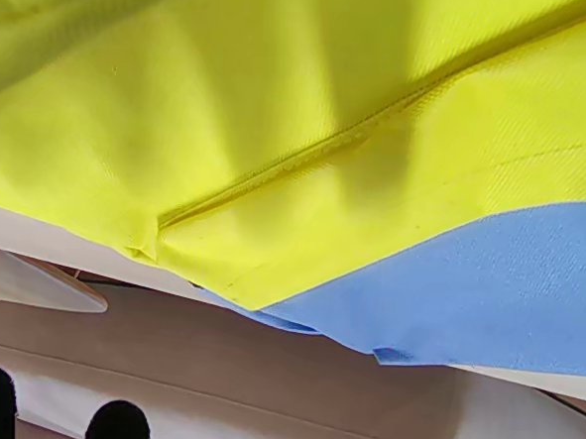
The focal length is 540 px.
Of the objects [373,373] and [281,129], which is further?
[373,373]

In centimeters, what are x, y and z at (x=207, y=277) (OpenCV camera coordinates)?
(-3.8, 2.6, 24.5)

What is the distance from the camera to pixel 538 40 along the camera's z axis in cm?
14.2

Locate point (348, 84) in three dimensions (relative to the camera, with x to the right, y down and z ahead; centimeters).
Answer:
(1.4, -3.7, 16.2)

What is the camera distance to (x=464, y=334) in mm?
281

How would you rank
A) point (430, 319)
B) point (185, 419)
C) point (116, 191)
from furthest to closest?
point (185, 419)
point (430, 319)
point (116, 191)

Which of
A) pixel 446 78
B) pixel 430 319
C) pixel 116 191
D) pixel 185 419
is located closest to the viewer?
pixel 446 78

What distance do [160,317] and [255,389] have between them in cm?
13.2

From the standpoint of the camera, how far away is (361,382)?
1.709 feet

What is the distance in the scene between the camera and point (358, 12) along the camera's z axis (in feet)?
0.467

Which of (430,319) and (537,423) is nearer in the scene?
(430,319)

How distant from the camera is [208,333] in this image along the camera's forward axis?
0.558m

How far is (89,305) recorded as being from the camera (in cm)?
57.9

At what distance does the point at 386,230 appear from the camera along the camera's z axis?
212 millimetres

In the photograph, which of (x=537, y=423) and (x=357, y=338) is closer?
(x=357, y=338)

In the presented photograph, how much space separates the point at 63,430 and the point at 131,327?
0.462ft

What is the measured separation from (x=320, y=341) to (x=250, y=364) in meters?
0.070

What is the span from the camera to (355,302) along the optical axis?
278mm

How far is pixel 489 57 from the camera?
0.485 ft

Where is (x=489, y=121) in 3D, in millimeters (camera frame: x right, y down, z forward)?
(49, -25, 164)

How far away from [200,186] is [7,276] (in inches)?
19.70

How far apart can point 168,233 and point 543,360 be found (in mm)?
177

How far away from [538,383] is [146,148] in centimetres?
39.4
